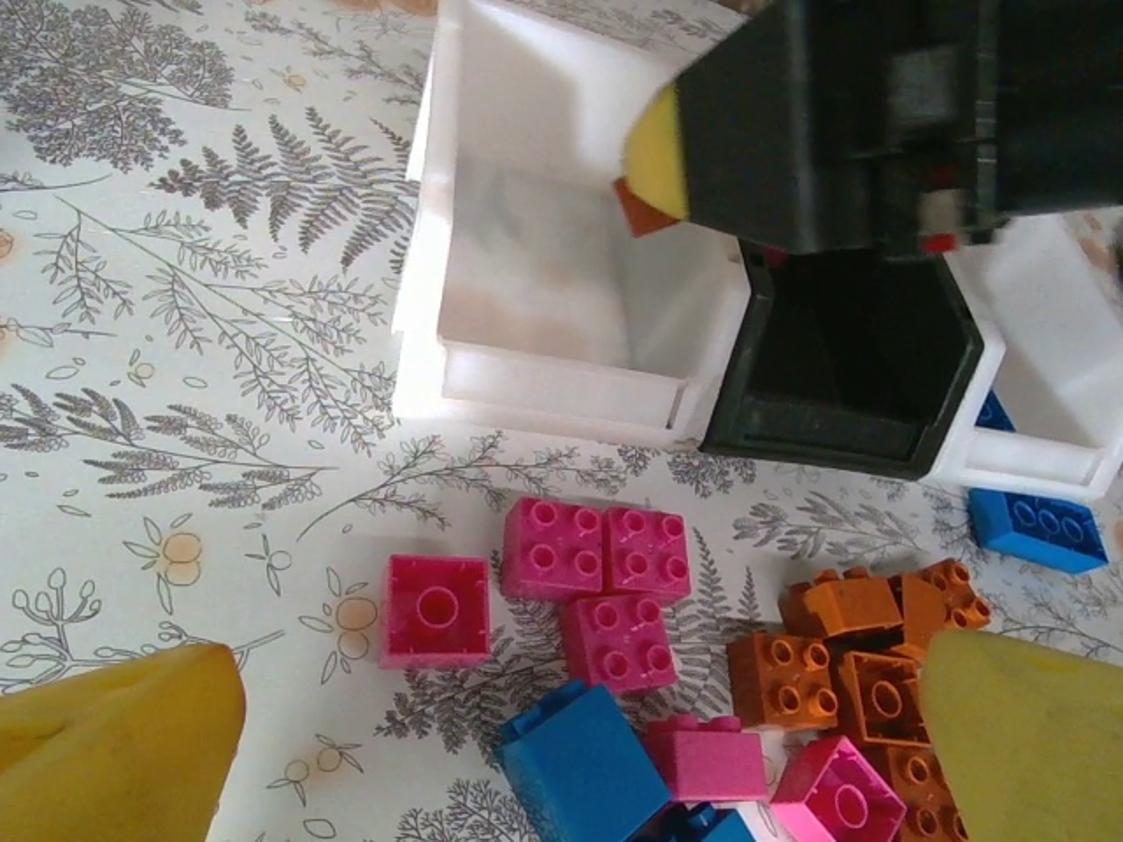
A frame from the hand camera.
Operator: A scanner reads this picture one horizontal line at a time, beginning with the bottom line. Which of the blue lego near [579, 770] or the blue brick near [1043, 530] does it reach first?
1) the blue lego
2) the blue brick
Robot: 1) the blue lego
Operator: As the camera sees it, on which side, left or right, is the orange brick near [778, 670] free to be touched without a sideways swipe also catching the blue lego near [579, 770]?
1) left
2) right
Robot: 2) right
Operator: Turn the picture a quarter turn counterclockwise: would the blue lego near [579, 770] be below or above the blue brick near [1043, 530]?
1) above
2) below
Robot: 2) below
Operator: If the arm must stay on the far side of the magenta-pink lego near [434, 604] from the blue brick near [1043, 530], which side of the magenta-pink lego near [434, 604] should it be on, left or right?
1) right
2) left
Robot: 2) left
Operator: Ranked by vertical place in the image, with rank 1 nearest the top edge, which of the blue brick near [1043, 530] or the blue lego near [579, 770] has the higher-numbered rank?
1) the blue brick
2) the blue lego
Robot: 2) the blue lego
